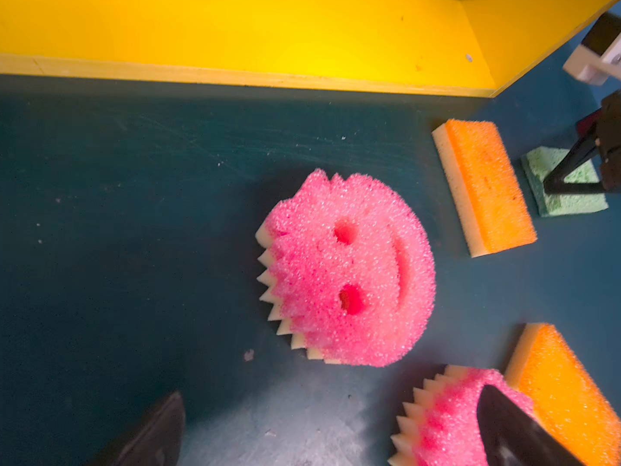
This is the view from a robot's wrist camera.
### Getting the pink sponge @ 348,259 to the orange sponge @ 495,219 means moving it which way on screen, right or left?
right

### The pink sponge @ 348,259 is fixed in place. Closer to the camera or farther from it: which way does the orange sponge @ 495,219 have to go to reach it?
closer

### With respect to the pink sponge @ 348,259, does the green sponge @ 541,159 appear down or up in the frame?
up

### to bring the green sponge @ 541,159 to the pink sponge @ 348,259, closer to camera or farther from camera?
closer

### The green sponge @ 541,159 doesn't move. Which way, right or left, does the pink sponge @ 348,259 need to travel in the image to reach it?
right

